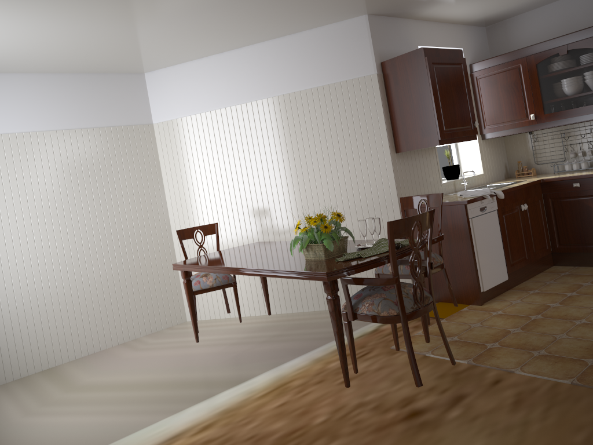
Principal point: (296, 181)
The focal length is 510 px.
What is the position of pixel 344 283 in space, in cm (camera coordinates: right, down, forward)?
(23, 48, 245)

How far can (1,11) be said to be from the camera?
3.00m

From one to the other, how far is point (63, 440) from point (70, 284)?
177 cm

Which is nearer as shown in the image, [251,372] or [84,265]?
[251,372]

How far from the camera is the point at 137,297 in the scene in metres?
4.71

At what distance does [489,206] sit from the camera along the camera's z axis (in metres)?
4.08

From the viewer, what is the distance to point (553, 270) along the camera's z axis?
455cm

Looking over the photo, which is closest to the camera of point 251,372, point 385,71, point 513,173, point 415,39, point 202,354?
point 251,372

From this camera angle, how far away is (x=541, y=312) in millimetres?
3524

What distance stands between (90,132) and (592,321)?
4162 mm

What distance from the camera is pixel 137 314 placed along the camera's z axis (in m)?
4.70

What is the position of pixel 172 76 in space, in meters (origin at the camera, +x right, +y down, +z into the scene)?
(-1.19, -1.00, 4.89)

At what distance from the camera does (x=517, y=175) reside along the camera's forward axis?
5283 millimetres

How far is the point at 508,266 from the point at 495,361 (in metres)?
1.50

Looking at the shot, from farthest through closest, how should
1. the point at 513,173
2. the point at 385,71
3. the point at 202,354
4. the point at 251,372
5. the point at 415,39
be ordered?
the point at 513,173 → the point at 415,39 → the point at 385,71 → the point at 202,354 → the point at 251,372

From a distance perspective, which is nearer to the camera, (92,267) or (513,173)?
(92,267)

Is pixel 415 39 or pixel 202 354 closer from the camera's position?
pixel 202 354

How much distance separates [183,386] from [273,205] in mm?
1809

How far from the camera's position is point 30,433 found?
2.97 metres

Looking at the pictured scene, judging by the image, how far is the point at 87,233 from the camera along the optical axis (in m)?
4.49

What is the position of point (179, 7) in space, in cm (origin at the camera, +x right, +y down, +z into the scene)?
(-78, -116, 341)

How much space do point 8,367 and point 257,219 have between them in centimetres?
230

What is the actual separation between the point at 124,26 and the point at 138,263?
2.19m
